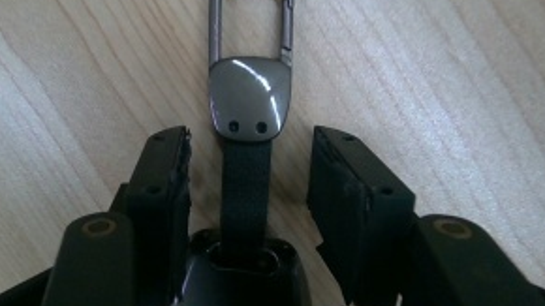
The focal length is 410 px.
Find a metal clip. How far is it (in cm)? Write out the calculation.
Pixel: (247, 79)
Endpoints: (209, 57), (290, 57)
Size in the image = 290 - 209 = 81 px
True size: about 2.0 cm
Depth = focal length * true size / size in the image = 410 * 2.0 / 81 = 10.1 cm
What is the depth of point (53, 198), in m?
0.12
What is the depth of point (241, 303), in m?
0.10
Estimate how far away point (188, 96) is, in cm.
11.1
